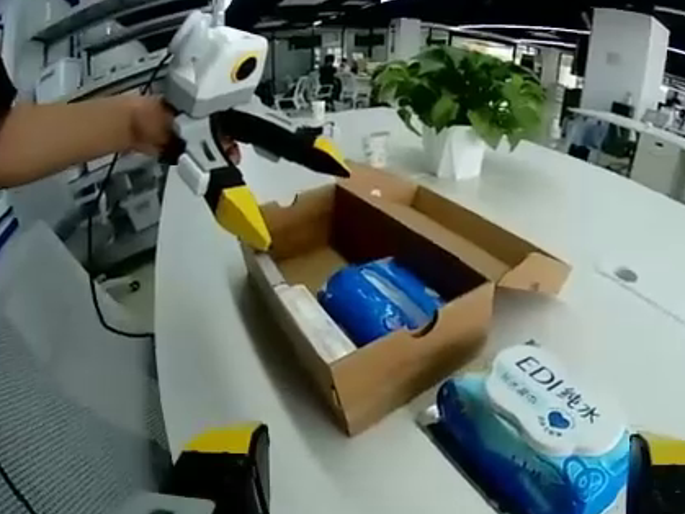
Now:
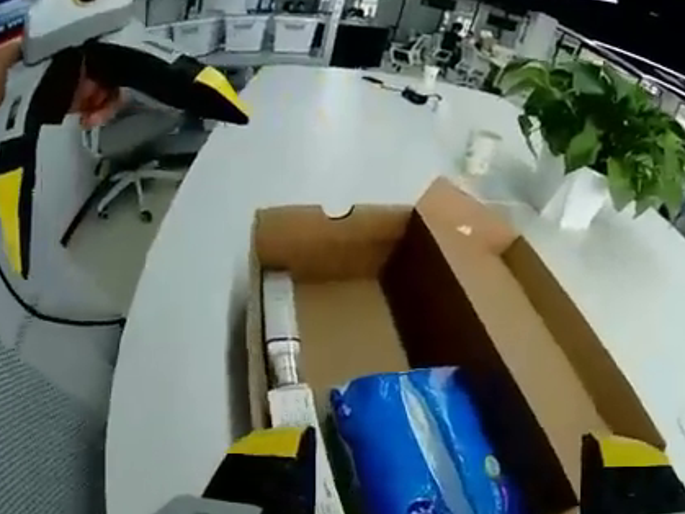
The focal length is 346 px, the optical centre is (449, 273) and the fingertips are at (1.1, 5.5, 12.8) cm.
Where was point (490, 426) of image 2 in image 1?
[424, 277]
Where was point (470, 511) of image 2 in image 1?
[420, 310]
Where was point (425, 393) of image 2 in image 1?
[377, 270]
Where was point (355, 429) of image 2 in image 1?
[339, 300]
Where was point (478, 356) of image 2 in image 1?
[408, 247]
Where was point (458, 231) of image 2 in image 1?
[372, 194]
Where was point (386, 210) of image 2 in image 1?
[318, 191]
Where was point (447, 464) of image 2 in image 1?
[401, 295]
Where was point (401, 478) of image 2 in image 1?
[374, 308]
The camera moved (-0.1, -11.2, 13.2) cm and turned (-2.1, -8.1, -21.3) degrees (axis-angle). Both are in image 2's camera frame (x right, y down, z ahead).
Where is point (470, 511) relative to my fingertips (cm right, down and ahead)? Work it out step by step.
In image 1: (420, 310)
Lens distortion: too large to triangulate
Depth ≈ 16.3 cm
Right of the camera ≈ 1.2 cm
Down from the camera ≈ 13.5 cm
From the fingertips = (right, down, depth) − fingertips = (1.2, 13.5, 16.3) − (1.1, 5.5, 12.8) = (0.1, 8.0, 3.5) cm
Between the fingers? no
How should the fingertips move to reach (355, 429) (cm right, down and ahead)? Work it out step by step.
In image 1: (339, 300)
Lens distortion: too large to triangulate
Depth ≈ 19.2 cm
Right of the camera ≈ -5.8 cm
Down from the camera ≈ 9.6 cm
From the fingertips = (right, down, depth) − fingertips = (-5.8, 9.6, 19.2) − (1.1, 5.5, 12.8) = (-6.9, 4.1, 6.4) cm
Between the fingers? no
